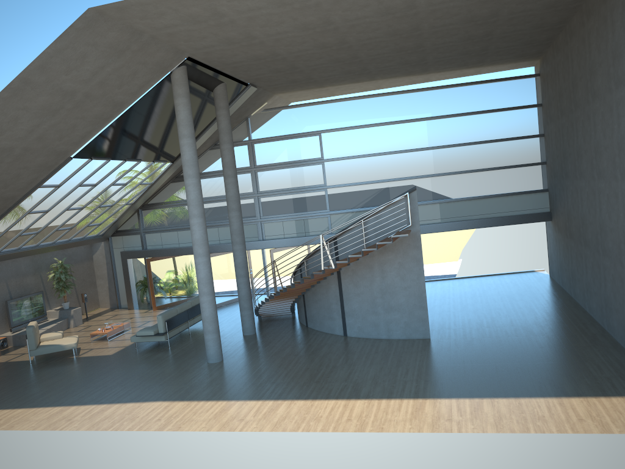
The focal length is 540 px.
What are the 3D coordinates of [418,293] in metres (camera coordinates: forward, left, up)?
(12.84, -2.51, -1.40)

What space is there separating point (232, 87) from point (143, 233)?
789cm

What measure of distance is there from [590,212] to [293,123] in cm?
970

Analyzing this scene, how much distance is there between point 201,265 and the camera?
1266 cm

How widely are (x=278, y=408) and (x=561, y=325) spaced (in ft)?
23.7

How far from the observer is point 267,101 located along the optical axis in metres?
18.3

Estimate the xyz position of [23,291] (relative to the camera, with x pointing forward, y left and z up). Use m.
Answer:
(18.21, 9.72, -1.92)

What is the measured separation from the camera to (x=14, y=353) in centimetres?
1599

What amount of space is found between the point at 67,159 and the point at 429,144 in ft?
35.9

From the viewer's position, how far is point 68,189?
14.8 m

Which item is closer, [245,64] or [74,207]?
[245,64]

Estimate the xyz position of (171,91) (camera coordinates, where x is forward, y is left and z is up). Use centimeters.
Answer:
(1315, 343, 348)

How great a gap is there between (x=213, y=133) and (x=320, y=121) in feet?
11.7

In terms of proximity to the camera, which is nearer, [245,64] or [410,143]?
[245,64]

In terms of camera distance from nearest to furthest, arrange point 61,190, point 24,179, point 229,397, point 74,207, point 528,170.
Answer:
1. point 229,397
2. point 24,179
3. point 61,190
4. point 74,207
5. point 528,170

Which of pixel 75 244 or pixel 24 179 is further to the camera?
pixel 75 244

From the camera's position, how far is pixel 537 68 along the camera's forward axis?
17689mm

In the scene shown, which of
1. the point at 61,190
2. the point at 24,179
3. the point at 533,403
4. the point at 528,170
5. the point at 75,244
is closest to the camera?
the point at 533,403

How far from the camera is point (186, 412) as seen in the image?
32.7 feet

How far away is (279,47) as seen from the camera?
12.4m

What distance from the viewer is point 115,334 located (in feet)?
55.5

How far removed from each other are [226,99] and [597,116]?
902 cm

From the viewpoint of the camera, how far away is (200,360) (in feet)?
43.2
